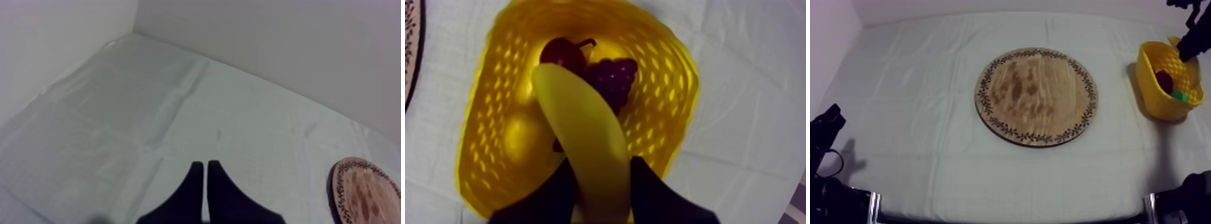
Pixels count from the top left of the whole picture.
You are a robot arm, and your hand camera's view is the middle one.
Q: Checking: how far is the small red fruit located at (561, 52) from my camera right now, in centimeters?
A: 20.8
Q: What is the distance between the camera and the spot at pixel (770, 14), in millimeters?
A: 303
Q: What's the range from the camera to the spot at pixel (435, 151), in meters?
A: 0.237
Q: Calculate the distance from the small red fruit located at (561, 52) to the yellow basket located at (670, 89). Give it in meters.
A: 0.111
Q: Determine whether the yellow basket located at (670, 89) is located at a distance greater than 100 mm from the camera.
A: Yes
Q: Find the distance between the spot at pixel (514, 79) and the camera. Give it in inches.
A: 8.6
